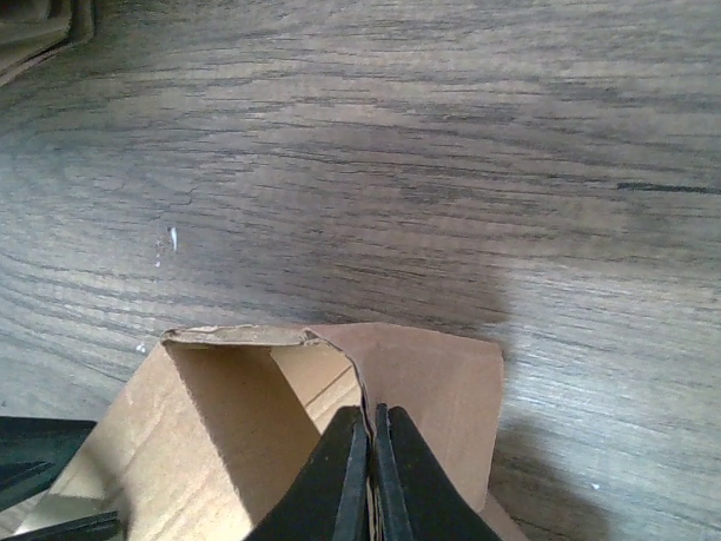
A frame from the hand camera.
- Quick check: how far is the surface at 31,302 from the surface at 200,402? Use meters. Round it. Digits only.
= 0.23
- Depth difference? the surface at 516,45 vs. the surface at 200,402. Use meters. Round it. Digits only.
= 0.04
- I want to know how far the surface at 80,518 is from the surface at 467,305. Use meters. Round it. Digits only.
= 0.13
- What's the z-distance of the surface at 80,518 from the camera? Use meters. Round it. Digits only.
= 0.12
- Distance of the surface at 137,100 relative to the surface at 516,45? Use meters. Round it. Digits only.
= 0.18
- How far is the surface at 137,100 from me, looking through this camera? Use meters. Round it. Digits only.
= 0.22
